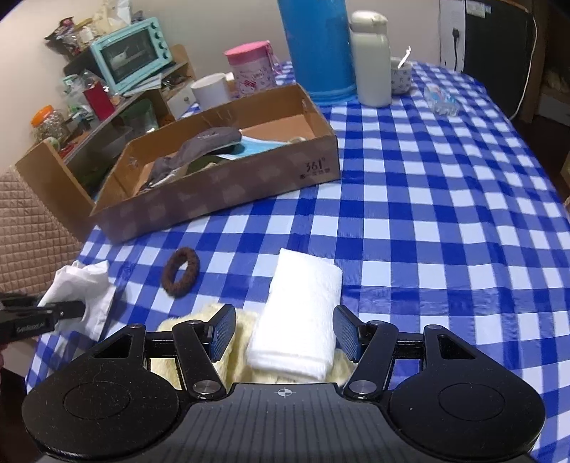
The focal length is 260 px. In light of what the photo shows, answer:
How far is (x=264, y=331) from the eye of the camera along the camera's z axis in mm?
164

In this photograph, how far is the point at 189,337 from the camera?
0.082 m

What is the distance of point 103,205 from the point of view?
32.2cm

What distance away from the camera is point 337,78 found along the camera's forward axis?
16.57 inches

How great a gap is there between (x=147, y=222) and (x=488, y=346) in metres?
0.408

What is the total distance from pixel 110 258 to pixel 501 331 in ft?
1.576

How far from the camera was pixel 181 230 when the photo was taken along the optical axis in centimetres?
32.9

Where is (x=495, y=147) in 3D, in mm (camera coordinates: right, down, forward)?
(348, -164, 312)

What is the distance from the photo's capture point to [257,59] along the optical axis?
428 mm

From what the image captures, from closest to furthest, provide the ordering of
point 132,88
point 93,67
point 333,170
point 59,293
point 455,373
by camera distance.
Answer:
point 455,373, point 59,293, point 333,170, point 93,67, point 132,88

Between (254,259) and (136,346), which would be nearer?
(136,346)

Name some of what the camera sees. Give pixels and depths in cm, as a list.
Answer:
- white flask (370, 59): 35.6 cm
- blue jug (315, 46): 37.5 cm
- pink tin (251, 69): 44.3 cm
- white mug (210, 91): 48.5 cm
- folded white towel (302, 313): 17.2 cm

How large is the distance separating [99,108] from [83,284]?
2.791 ft

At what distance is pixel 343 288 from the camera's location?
23.7cm

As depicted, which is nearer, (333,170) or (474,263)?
(474,263)

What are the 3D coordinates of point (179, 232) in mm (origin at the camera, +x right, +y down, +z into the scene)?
(-136, -18, 327)

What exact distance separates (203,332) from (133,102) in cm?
127.5

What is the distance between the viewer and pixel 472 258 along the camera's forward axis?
222 millimetres
